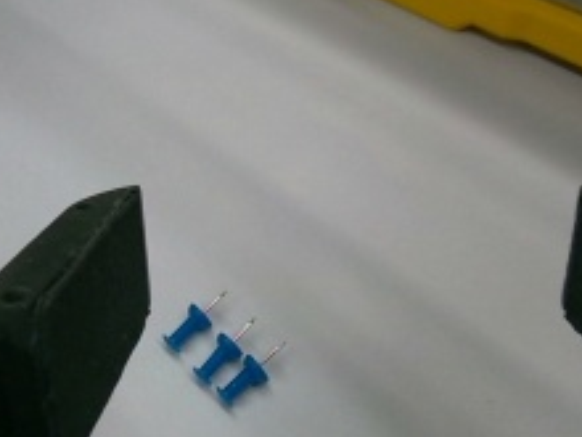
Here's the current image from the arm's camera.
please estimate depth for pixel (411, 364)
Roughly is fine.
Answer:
approximately 164 mm
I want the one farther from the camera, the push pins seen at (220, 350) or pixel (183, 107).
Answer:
pixel (183, 107)
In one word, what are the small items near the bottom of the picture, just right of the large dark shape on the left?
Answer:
Pushpins
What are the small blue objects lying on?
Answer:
They are lying on a plain, pale surface.
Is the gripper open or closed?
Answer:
The gripper is open.
